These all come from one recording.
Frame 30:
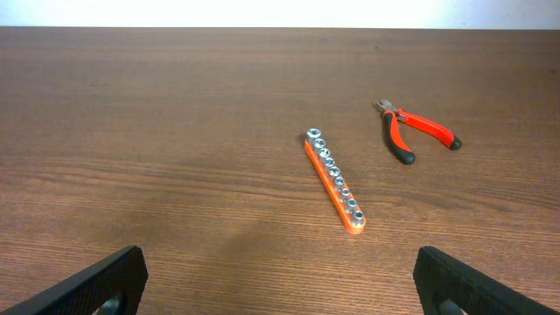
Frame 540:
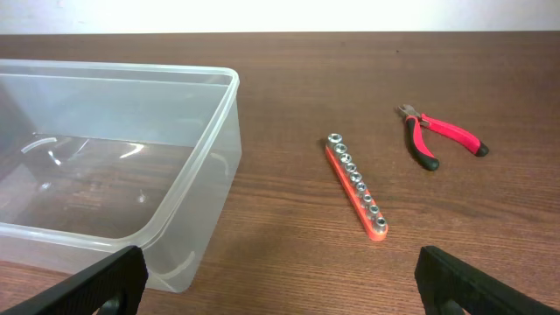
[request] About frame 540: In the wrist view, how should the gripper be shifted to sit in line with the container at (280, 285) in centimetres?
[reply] right: 0.2 and down: 11.2
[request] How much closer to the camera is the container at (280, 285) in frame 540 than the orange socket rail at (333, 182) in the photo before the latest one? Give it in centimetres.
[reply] 4.7
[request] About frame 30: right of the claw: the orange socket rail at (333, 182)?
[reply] Yes
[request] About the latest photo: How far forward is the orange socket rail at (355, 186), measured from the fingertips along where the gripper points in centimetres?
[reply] 15.9
